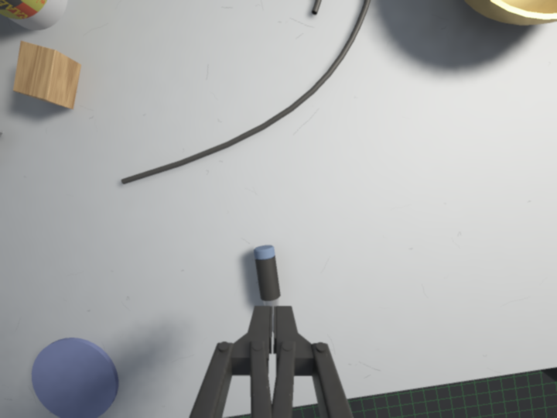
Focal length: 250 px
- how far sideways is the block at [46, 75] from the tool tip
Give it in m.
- 0.184 metres left
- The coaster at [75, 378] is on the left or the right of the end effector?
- left
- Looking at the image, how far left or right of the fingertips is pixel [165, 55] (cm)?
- 9.6 centimetres left
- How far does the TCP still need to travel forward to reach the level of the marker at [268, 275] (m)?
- 0.069 metres
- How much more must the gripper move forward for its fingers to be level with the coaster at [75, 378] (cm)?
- 6.7 centimetres
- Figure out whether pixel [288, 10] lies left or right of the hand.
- right
